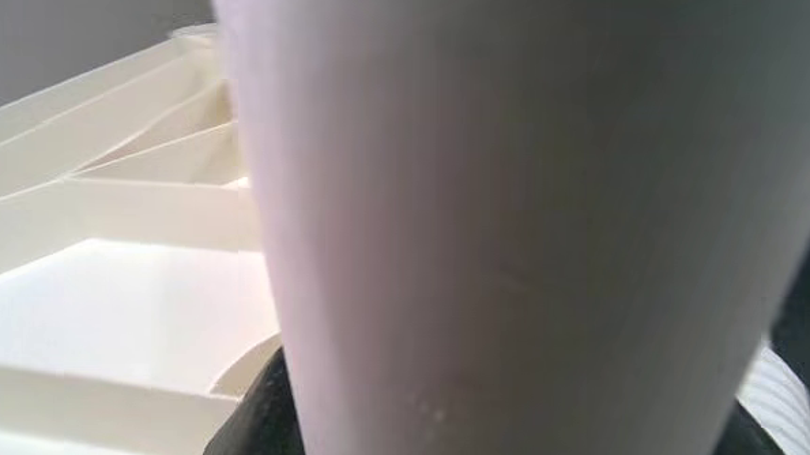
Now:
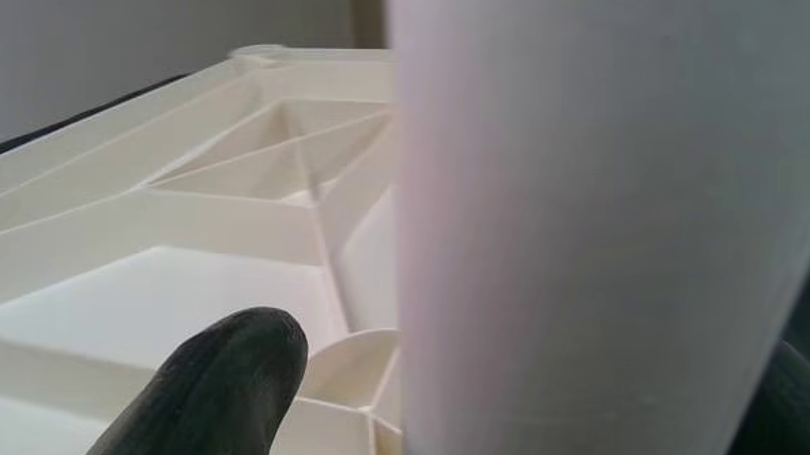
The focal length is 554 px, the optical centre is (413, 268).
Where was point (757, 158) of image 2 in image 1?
out of view
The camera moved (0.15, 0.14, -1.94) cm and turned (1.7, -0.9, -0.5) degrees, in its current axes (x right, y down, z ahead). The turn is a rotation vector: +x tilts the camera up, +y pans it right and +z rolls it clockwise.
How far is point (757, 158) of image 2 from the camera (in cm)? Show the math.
Match in image 1: out of view, so can't triangulate
Estimated depth: about 4.6 cm
